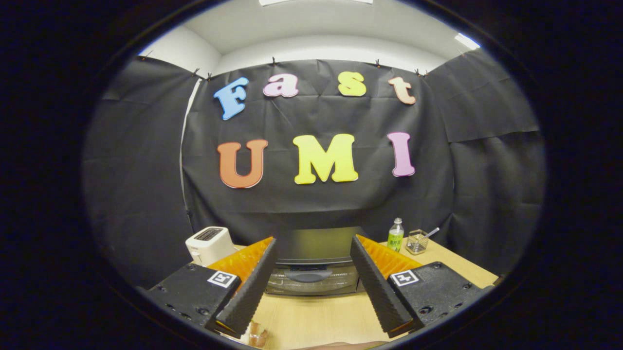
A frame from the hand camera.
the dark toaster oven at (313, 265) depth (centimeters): 31
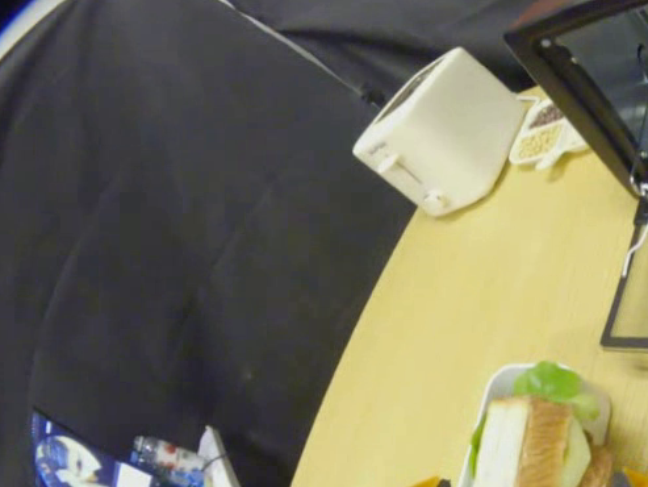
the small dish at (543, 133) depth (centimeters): 46
